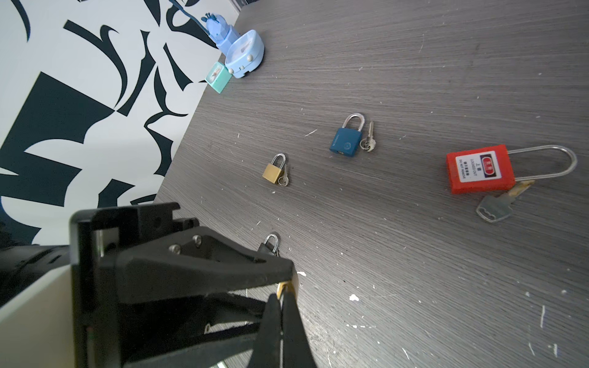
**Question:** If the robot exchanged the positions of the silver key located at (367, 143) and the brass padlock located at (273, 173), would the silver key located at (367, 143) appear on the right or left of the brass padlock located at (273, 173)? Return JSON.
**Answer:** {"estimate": "left"}

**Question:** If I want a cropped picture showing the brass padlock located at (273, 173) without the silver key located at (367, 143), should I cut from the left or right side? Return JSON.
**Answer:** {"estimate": "right"}

